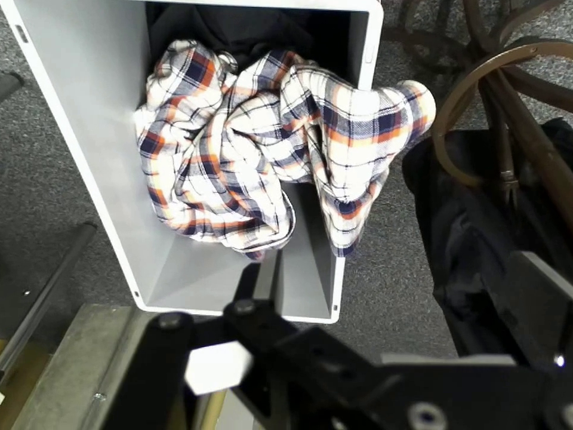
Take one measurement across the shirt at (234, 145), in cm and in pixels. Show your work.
Actual span: about 43.3 cm
Endpoints: (135, 121), (384, 181)
Span in the image = sqrt((384 - 135)^2 + (181 - 121)^2) = 256 px
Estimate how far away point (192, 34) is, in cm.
65.2
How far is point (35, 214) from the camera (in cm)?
171.1
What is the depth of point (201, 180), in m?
0.72
